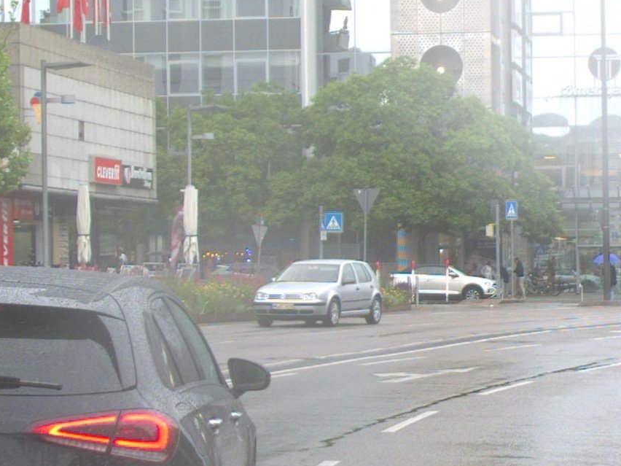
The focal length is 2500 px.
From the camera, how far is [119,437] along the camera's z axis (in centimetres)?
761

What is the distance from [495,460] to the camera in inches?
730

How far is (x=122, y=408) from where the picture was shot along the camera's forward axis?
300 inches

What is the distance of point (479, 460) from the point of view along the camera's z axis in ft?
60.4

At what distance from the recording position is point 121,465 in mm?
7572

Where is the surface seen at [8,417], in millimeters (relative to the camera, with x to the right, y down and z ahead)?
(-908, 553, 7536)

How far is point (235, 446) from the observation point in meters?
7.65

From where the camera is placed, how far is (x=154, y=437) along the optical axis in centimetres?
757

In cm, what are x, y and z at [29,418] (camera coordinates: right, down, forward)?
(-85, 56, 757)

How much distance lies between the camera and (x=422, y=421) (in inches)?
903

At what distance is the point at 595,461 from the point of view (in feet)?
61.7

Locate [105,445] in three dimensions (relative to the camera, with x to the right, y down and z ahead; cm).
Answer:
(-61, 63, 749)
